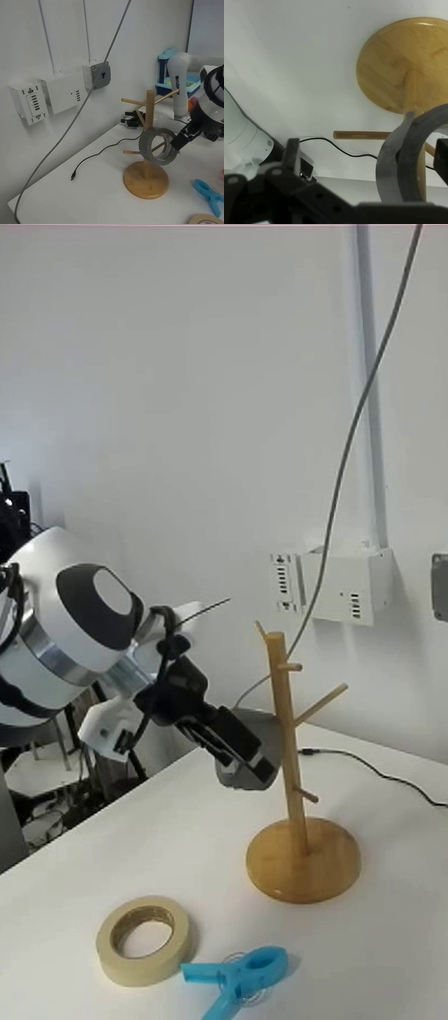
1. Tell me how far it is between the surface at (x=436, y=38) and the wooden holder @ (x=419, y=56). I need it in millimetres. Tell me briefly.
Straight line: 28 millimeters.
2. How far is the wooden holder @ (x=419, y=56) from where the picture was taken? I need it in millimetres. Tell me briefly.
The camera is 330 millimeters from the wooden holder @ (x=419, y=56).
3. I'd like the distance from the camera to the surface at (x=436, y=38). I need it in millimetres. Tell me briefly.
Maybe 312 millimeters.
